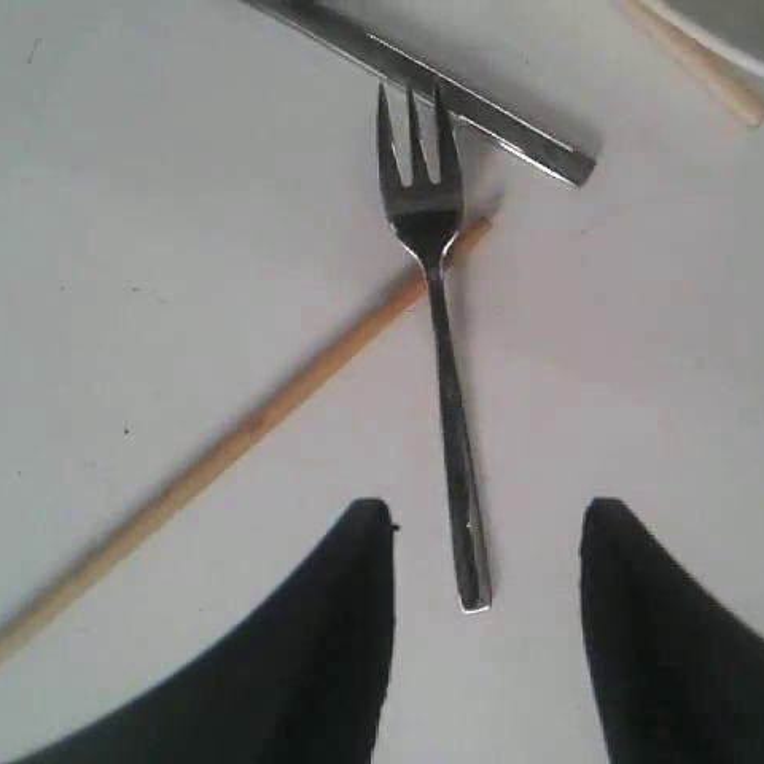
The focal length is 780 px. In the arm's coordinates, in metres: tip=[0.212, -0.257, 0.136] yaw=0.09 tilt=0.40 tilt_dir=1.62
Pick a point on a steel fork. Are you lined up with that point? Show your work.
Steel fork: at (424, 207)
Where the gripper would land: (475, 468)
Error right in the picture ≈ -0.015 m
Error up in the picture ≈ 0.076 m
Picture right, in the arm's axes = (cos(yaw), sin(yaw)) = (cos(0.09), sin(0.09)) = (0.996, 0.090)
Picture up, in the arm's axes = (-sin(yaw), cos(yaw)) = (-0.090, 0.996)
Move = error right × picture right + error up × picture up = -0.015 × (0.996, 0.090) + 0.076 × (-0.090, 0.996) = (-0.022, 0.074) m
Goal = tip + move = (0.212, -0.257) + (-0.022, 0.074) = (0.190, -0.183) m
Length of the move = √((-0.022)² + 0.074²) = 0.077 m
Lined up (within 0.02 m)? 0.077 ≥ 0.02, so no
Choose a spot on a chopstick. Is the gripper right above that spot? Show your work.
Chopstick: at (311, 378)
Where the gripper would land: (475, 468)
Error right in the picture ≈ -0.048 m
Error up in the picture ≈ 0.026 m
Picture right, in the arm's axes = (cos(yaw), sin(yaw)) = (cos(0.09), sin(0.09)) = (0.996, 0.090)
Picture up, in the arm's axes = (-sin(yaw), cos(yaw)) = (-0.090, 0.996)
Move = error right × picture right + error up × picture up = -0.048 × (0.996, 0.090) + 0.026 × (-0.090, 0.996) = (-0.050, 0.022) m
Goal = tip + move = (0.212, -0.257) + (-0.050, 0.022) = (0.162, -0.235) m
Length of the move = √((-0.050)² + 0.022²) = 0.055 m
Lined up (within 0.02 m)? 0.055 ≥ 0.02, so no
